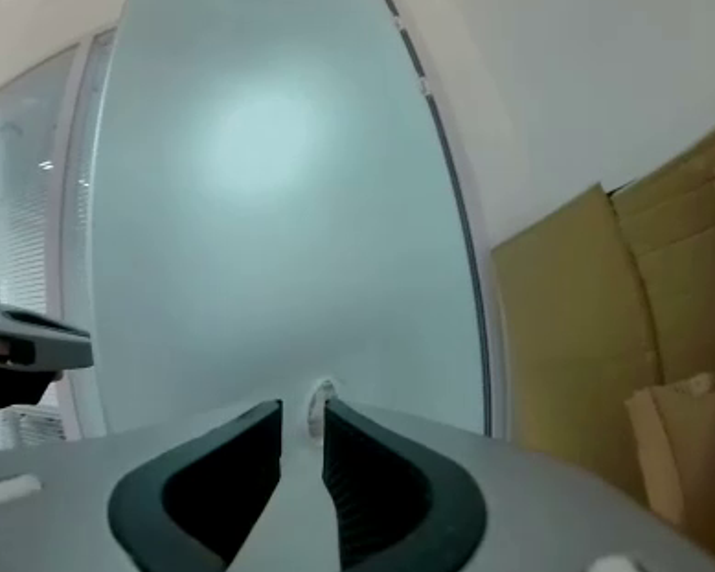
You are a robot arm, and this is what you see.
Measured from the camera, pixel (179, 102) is 66.2 centimetres away.
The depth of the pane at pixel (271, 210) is 71.5 centimetres.
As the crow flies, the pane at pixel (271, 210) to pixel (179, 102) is 50.5 centimetres.
